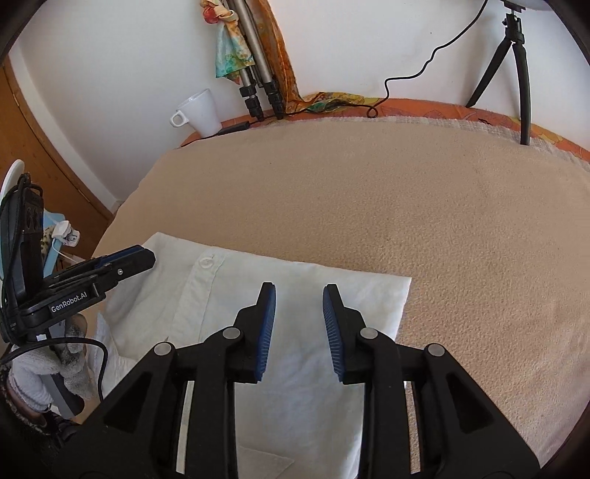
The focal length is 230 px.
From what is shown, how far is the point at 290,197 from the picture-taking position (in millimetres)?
223

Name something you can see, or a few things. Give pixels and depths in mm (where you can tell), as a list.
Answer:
- wooden door (37,147)
- shirt (369,295): 131 mm
- button (205,262): 179 mm

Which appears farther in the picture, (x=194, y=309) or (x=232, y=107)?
(x=232, y=107)

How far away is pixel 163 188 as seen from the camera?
353mm

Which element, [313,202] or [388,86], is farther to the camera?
[388,86]

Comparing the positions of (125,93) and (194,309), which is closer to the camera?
(194,309)

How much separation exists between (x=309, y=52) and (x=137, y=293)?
0.433 meters

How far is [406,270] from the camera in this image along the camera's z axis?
0.141m

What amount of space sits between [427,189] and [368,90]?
26.8 cm

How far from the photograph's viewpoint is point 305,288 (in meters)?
0.147

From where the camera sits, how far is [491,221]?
0.451ft

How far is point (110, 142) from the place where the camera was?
0.646 m

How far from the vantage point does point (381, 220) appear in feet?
0.566

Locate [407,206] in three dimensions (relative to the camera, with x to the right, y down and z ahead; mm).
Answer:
(91, -22, 172)

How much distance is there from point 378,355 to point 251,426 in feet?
0.369

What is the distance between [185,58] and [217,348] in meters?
0.540

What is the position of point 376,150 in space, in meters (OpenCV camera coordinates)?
(0.086, -0.089, 0.225)

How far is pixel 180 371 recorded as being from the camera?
0.201 ft
